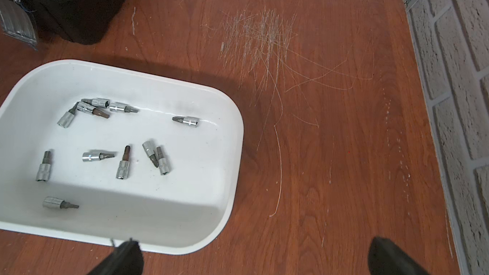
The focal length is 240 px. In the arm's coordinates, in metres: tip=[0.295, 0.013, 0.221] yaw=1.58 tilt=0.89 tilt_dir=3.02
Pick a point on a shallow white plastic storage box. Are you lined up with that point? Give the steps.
Shallow white plastic storage box: at (147, 222)
Where the gripper would land if it went straight down: (229, 240)
Error right in the image ≈ -0.094 m
Error up in the image ≈ 0.017 m
Image right, in the arm's axes = (cos(yaw), sin(yaw)) = (cos(1.58), sin(1.58)) = (-0.009, 1.000)
Image up, in the arm's axes = (-sin(yaw), cos(yaw)) = (-1.000, -0.009)
Move = error right × image right + error up × image up = -0.094 × (-0.009, 1.000) + 0.017 × (-1.000, -0.009) = (-0.016, -0.094) m
Goal = tip + move = (0.295, 0.013) + (-0.016, -0.094) = (0.279, -0.081) m
Length of the move = √((-0.016)² + (-0.094)²) = 0.095 m
Lined up (within 0.02 m)? 0.095 ≥ 0.02, so no
